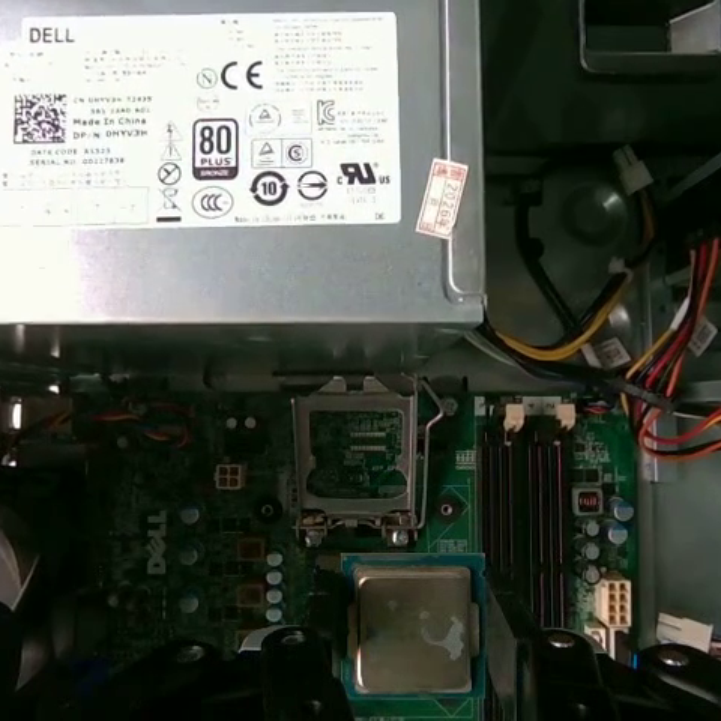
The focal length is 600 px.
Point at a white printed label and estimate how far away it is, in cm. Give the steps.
Position in the image: (156, 120)
Opposite edges: (12, 124), (398, 117)
Size in pixels = √((398 − 12)² + (124 − 117)²) = 386 px
Actual size ≈ 7.5 cm
Depth = focal length × actual size / size in pixels = 600 × 7.5 / 386 = 11.7 cm
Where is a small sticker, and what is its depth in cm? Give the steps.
Position in the image: (448, 176)
Opposite edges: (433, 235), (451, 163)
Size in pixels = √((451 − 433)² + (235 − 163)²) = 74 px
Actual size ≈ 1.4 cm
Depth = focal length × actual size / size in pixels = 600 × 1.4 / 74 = 11.4 cm
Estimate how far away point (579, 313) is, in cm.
26.5
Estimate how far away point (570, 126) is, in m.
0.232
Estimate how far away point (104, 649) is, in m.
0.243
